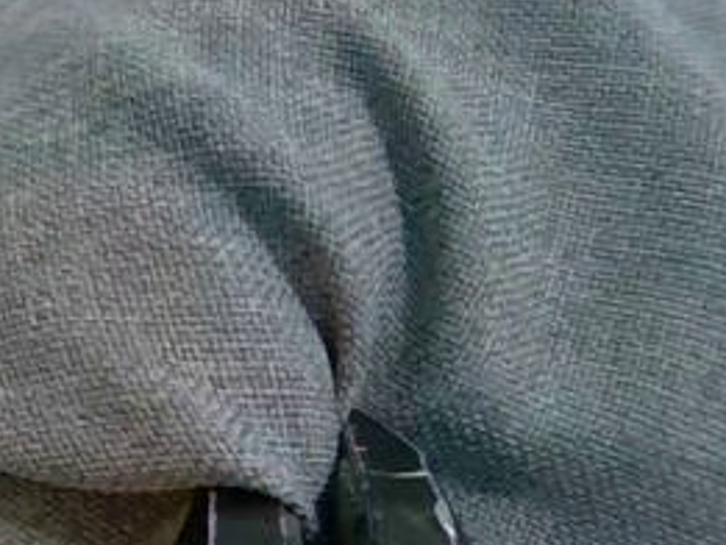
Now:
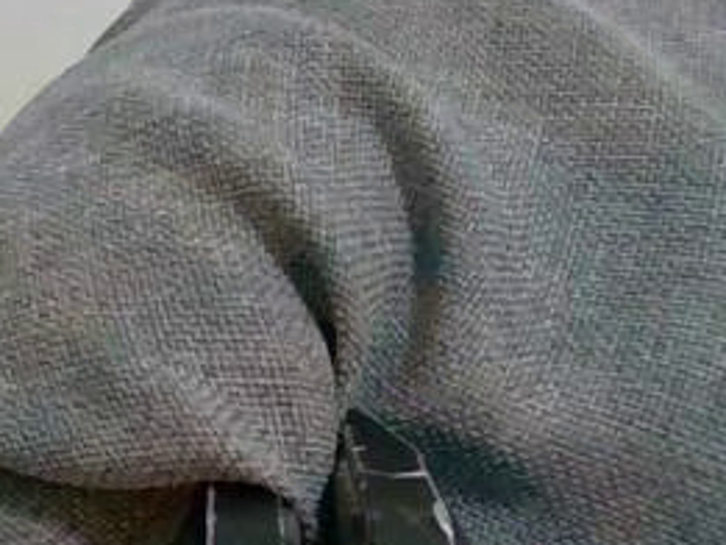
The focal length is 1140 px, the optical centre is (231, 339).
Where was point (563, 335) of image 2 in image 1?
moved
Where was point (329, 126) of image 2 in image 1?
moved
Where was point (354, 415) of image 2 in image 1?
moved
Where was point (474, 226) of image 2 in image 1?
moved
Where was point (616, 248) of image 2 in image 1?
moved
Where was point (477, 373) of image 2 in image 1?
moved
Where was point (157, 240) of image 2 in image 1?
moved
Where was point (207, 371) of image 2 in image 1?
moved
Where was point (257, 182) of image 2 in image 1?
moved
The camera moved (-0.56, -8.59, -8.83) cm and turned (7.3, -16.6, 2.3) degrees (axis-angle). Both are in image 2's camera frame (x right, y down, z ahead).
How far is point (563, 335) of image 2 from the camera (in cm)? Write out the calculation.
In image 1: it moved, so can't triangulate
Depth by eye: about 10.5 cm
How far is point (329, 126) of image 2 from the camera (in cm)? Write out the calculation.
In image 1: it moved, so can't triangulate
Depth by eye: about 10.9 cm
